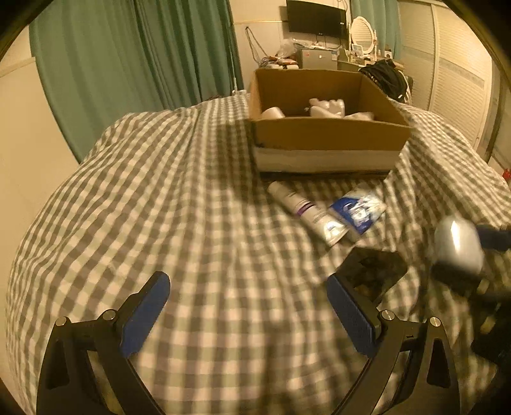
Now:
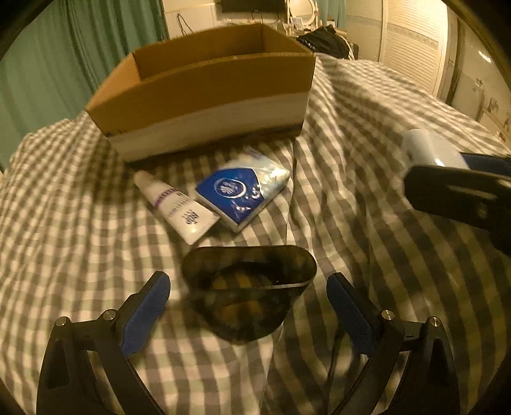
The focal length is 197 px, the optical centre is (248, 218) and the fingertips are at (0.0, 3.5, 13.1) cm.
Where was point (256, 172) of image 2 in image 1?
[369, 203]
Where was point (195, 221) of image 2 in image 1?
[332, 230]
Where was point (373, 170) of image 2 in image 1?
[434, 213]
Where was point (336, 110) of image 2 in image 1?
[410, 161]
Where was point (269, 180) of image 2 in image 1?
[376, 210]
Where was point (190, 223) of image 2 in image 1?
[329, 231]
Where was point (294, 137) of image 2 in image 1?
[383, 179]
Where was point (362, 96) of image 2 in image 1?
[429, 155]
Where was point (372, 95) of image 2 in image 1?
[437, 158]
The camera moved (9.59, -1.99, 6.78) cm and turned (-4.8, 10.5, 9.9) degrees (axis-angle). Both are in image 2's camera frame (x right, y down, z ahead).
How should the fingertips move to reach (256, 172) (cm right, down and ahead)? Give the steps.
In image 1: (369, 203)
Lens distortion: too large to triangulate
Estimated depth ≈ 16.5 cm
Right of the camera = (x - centre x) × depth / focal length = (256 - 248) × 16.5 / 197 = 0.7 cm
Down from the camera = (y - centre y) × depth / focal length = (172 - 218) × 16.5 / 197 = -3.9 cm
From the fingertips = (right, down, depth) - fingertips = (0.7, -3.9, 16.5) - (0.0, 3.5, 13.1) = (0.7, -7.4, 3.4) cm
Between the fingers? no
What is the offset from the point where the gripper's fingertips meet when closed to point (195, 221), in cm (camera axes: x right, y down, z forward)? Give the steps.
In image 1: (332, 230)
Lens distortion: too large to triangulate
Estimated depth ≈ 14.9 cm
Right of the camera ≈ -4.2 cm
Down from the camera ≈ 0.3 cm
From the fingertips = (right, down, depth) - fingertips = (-4.2, 0.3, 14.9) - (0.0, 3.5, 13.1) = (-4.2, -3.2, 1.8) cm
Between the fingers? no
